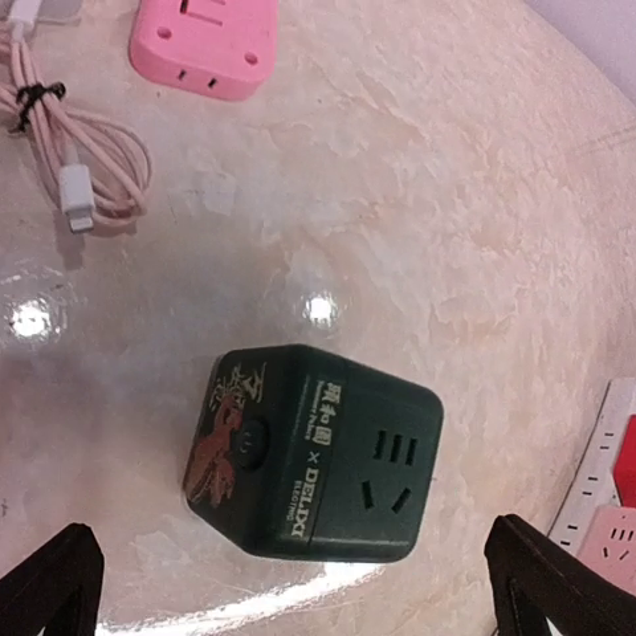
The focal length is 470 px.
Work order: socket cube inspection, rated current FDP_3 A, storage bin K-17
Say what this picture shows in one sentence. A gripper's view of electrical sockets and a pink charging cable on a shiny marbled surface.
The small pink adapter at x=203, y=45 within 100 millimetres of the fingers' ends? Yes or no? no
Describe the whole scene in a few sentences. A dark green cube-shaped socket with printed lettering and a red bird-like design sits on a glossy, pale marbled surface. A coiled pink cable and a pink slotted device lie toward the top left, while white, red and pink items are partly visible at the right edge. Two dark gripper fingers show at the bottom corners.
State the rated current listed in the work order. FDP_3 A
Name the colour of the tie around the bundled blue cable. The cable is pink; its tie is black.
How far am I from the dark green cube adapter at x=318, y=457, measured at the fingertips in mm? 25
